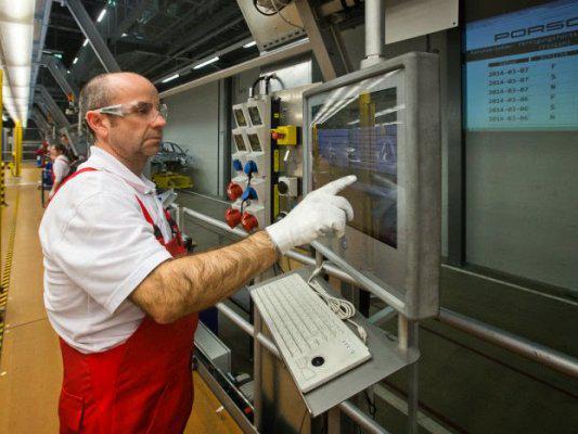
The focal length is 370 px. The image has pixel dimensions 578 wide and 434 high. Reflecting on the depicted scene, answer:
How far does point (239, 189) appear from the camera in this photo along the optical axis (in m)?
2.70

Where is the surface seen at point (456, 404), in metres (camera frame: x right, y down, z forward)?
(0.96, 1.07, 2.13)

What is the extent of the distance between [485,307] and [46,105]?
41.0 feet

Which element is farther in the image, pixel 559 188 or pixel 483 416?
pixel 559 188

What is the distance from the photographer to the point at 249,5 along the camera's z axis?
1.98 m

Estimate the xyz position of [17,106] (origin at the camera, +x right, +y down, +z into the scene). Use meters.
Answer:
(-7.37, -2.99, 10.14)

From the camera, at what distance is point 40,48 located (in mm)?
4575

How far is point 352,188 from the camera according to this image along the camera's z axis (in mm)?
1077

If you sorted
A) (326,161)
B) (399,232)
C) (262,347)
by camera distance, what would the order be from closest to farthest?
(399,232)
(326,161)
(262,347)

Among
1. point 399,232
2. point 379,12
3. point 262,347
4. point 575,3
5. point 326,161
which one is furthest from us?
point 575,3

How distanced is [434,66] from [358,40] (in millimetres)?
4716

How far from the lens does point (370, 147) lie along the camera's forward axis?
3.01ft

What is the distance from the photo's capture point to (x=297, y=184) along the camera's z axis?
2309 millimetres

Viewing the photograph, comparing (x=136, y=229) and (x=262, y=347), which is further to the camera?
(x=262, y=347)

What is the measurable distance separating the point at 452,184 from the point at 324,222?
12.3ft

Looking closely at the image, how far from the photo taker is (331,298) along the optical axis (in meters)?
1.10

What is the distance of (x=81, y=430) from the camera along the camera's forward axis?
113 cm

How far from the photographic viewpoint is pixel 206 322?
267cm

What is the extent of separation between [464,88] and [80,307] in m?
4.22

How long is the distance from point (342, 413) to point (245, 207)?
1629 mm

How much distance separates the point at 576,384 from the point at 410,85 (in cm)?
257

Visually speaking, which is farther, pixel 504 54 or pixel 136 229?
pixel 504 54

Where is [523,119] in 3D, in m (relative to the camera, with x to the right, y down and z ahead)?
(2.29, -0.95, 3.65)
